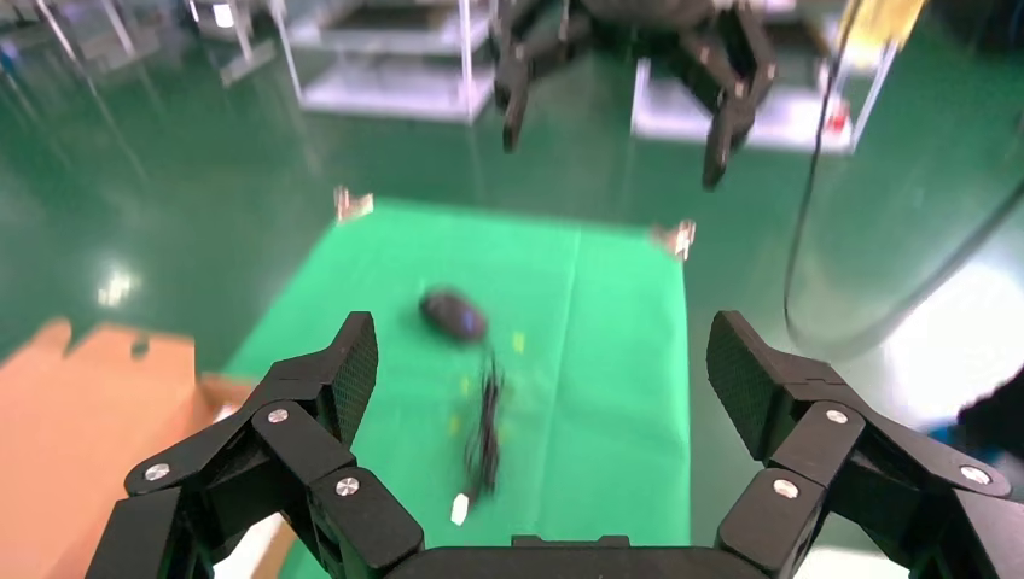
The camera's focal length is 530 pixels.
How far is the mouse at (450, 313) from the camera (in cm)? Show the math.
Physical span ≈ 9.6 cm
Edge pixels: (423, 298), (486, 334)
Span in the image = √((486 - 423)² + (334 - 298)²) = 73 px
Distance = focal length × physical span / span in the image = 530 × 9.6 / 73 = 69.7 cm
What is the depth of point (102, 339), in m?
0.641
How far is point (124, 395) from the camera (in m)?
0.581
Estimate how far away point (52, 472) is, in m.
0.519
